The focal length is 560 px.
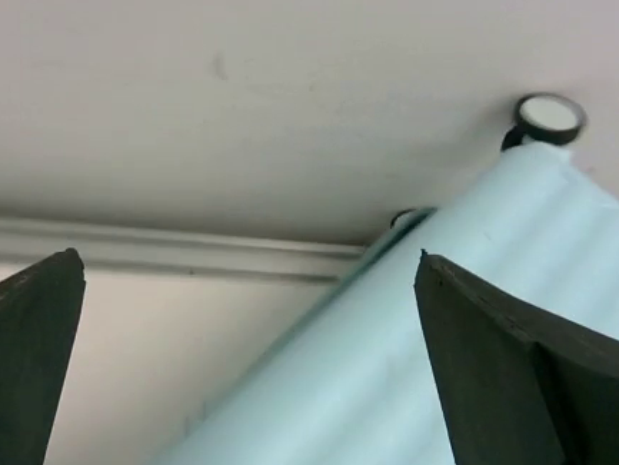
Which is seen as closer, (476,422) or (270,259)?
(476,422)

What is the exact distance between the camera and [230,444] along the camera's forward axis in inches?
11.07

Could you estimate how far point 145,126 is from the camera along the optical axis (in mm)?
483

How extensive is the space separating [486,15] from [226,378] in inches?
15.05

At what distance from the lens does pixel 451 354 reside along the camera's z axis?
0.12m

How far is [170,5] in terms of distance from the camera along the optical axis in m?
0.38

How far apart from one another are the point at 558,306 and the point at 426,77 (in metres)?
0.21

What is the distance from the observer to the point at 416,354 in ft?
1.09

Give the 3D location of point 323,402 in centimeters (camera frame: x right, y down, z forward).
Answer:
(0.7, 9.0, 30.0)

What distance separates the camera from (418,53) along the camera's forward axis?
1.440 ft

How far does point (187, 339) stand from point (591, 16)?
1.441ft

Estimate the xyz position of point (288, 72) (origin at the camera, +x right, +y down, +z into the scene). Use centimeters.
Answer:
(-1.8, -13.0, 44.4)

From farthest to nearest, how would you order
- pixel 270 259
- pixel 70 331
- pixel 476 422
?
pixel 270 259, pixel 70 331, pixel 476 422

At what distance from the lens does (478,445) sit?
0.11 meters

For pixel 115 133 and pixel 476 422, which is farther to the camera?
pixel 115 133

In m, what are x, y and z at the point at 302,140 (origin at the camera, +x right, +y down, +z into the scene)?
(-0.008, -0.086, 0.517)

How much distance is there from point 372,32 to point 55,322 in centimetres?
35.7

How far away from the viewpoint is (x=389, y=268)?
36.1 centimetres

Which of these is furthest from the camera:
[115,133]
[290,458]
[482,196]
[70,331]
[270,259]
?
[270,259]

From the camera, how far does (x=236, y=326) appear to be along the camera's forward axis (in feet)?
1.81

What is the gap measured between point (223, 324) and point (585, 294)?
1.052ft

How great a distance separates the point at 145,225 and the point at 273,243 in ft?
0.48

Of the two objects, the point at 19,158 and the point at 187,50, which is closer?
the point at 187,50
